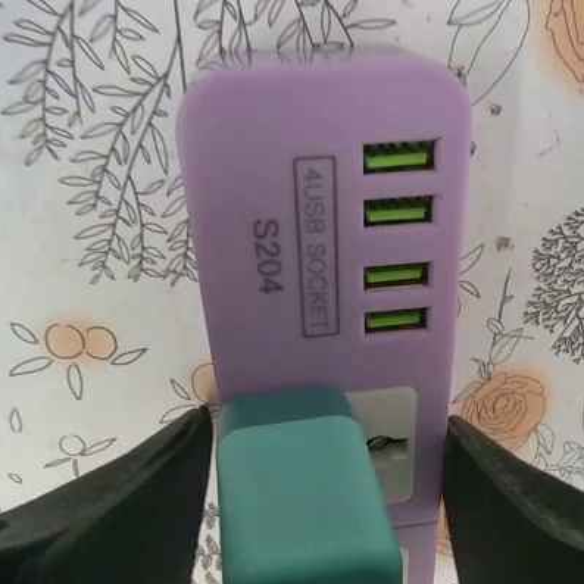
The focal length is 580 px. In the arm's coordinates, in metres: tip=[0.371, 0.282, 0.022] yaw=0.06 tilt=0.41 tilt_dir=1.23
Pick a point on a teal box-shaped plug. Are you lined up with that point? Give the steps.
Teal box-shaped plug: at (314, 565)
Where the gripper would land: (324, 425)
Error right in the picture ≈ -0.011 m
Error up in the picture ≈ 0.019 m, ignoring height (the point only appears below the landing spot because of the viewpoint)
Picture right, in the arm's axes = (cos(yaw), sin(yaw)) = (cos(0.06), sin(0.06)) = (0.998, 0.060)
Picture up, in the arm's axes = (-sin(yaw), cos(yaw)) = (-0.060, 0.998)
Move = error right · picture right + error up · picture up = -0.011 · (0.998, 0.060) + 0.019 · (-0.060, 0.998) = (-0.012, 0.018) m
Goal = tip + move = (0.371, 0.282) + (-0.012, 0.018) = (0.359, 0.300) m
Distance to move = √((-0.012)² + 0.018²) = 0.022 m
Lined up (within 0.02 m)? 0.022 ≥ 0.02, so no
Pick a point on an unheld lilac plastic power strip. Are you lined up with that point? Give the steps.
Unheld lilac plastic power strip: at (325, 161)
Where the gripper would land: (324, 425)
Error right in the picture ≈ -0.003 m
Error up in the picture ≈ 0.070 m
Picture right, in the arm's axes = (cos(yaw), sin(yaw)) = (cos(0.06), sin(0.06)) = (0.998, 0.060)
Picture up, in the arm's axes = (-sin(yaw), cos(yaw)) = (-0.060, 0.998)
Move = error right · picture right + error up · picture up = -0.003 · (0.998, 0.060) + 0.070 · (-0.060, 0.998) = (-0.007, 0.070) m
Goal = tip + move = (0.371, 0.282) + (-0.007, 0.070) = (0.364, 0.352) m
Distance to move = √((-0.007)² + 0.070²) = 0.070 m
Lined up (within 0.02 m)? 0.070 ≥ 0.02, so no
